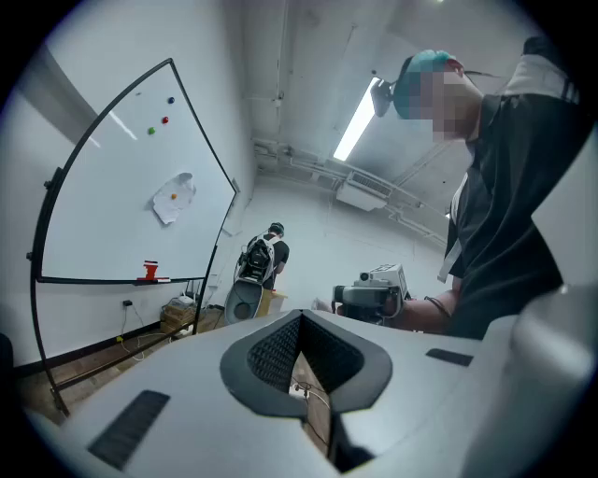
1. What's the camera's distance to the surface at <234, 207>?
Around 2.48 metres
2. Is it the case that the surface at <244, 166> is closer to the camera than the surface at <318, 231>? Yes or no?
Yes
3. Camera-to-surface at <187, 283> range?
Around 1.65 metres
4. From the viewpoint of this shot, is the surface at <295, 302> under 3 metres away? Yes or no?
Yes
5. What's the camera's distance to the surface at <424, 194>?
Around 2.52 metres
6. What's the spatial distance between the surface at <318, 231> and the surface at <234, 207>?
Around 1.74 metres
